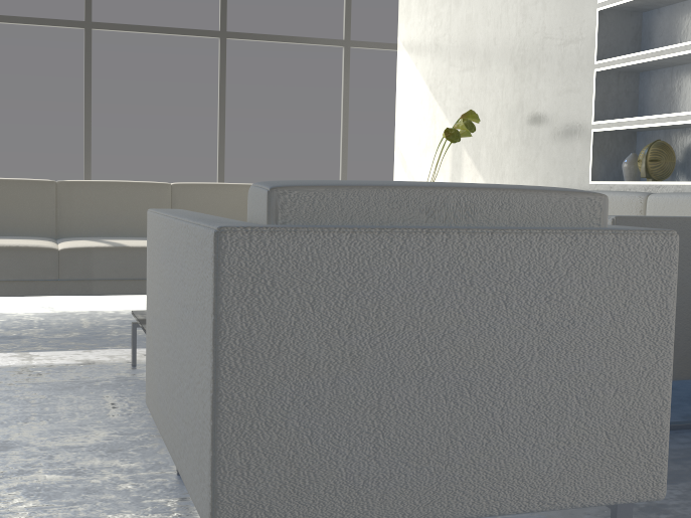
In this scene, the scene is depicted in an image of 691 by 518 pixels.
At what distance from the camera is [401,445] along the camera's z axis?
1.30 m

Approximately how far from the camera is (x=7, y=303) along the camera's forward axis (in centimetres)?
464

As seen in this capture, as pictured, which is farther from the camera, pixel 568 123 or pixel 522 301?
pixel 568 123

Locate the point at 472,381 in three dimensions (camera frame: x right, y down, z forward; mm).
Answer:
(187, 182, 1332)

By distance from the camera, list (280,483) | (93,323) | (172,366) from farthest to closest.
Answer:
(93,323)
(172,366)
(280,483)

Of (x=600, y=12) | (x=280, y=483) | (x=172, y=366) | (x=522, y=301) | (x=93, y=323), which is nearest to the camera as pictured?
(x=280, y=483)

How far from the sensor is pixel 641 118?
3.51 meters

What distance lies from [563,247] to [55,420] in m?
1.59

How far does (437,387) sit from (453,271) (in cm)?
17

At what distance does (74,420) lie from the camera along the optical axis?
2.40m

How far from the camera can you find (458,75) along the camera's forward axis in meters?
5.01

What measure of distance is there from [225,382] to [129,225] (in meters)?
3.40

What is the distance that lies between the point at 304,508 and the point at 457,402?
271mm

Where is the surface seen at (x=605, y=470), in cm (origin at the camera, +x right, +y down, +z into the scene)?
(41, 33, 142)

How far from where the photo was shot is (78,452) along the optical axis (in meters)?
2.13

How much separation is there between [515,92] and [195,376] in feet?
11.2

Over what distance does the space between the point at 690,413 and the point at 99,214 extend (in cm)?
291

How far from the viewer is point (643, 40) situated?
3.84 metres

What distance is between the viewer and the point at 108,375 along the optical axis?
2.97 meters

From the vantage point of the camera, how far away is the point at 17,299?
481 cm

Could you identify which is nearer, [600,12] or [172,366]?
[172,366]

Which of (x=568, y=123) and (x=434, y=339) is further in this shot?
(x=568, y=123)

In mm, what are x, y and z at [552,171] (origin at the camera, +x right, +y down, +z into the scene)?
(944, -400, 4112)
